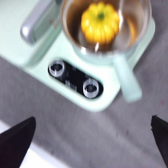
(1) Distance of the pumpkin located at (100, 21) relative to the spot at pixel (124, 93)? [centimetres]
Solution: 14.6 cm
(2) Of the two, the pumpkin located at (100, 21) and the spot at pixel (128, 152), which one is farther back?
Solution: The spot at pixel (128, 152)
(3) What's the range from the camera to the spot at pixel (9, 44)? [centimetres]
Solution: 33.7 cm
(4) How far does the spot at pixel (108, 157) lie from the point of view of this shot? [centimetres]
Solution: 36.7 cm
